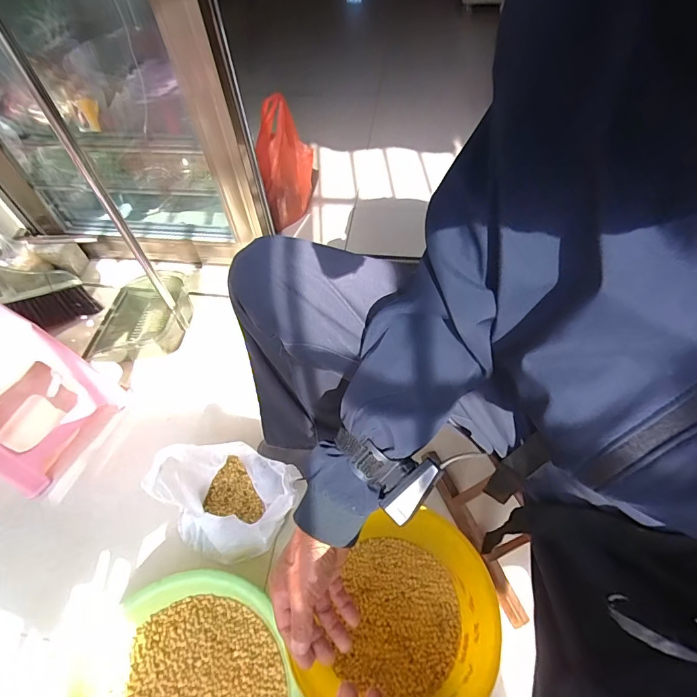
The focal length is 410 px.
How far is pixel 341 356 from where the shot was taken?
47.8 cm

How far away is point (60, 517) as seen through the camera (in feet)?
2.606

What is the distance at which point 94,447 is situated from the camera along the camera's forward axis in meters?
0.860

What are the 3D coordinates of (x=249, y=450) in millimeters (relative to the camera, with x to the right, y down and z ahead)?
(-185, 190, 763)

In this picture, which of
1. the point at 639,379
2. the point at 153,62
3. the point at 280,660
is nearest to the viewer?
the point at 639,379

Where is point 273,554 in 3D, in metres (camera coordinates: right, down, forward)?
(-0.135, 0.369, 0.735)

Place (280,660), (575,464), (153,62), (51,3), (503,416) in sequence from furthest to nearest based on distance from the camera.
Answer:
1. (51,3)
2. (153,62)
3. (280,660)
4. (503,416)
5. (575,464)

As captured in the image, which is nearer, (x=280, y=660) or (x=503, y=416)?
(x=503, y=416)

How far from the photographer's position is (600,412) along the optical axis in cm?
26.3

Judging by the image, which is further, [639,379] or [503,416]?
[503,416]

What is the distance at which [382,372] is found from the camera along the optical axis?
377mm

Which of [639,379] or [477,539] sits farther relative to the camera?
[477,539]

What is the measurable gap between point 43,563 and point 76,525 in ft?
0.245

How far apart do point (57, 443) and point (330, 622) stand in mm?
691

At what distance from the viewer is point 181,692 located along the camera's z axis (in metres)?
0.581

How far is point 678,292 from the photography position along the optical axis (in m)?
0.203

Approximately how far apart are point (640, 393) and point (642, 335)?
0.040 meters

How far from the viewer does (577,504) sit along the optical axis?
0.378 meters

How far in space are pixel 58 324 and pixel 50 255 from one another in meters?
0.202

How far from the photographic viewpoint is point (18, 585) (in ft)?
2.399

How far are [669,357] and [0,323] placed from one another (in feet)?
3.086

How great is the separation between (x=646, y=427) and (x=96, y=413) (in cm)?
95.4

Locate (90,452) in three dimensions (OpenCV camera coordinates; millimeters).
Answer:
(-545, 218, 857)
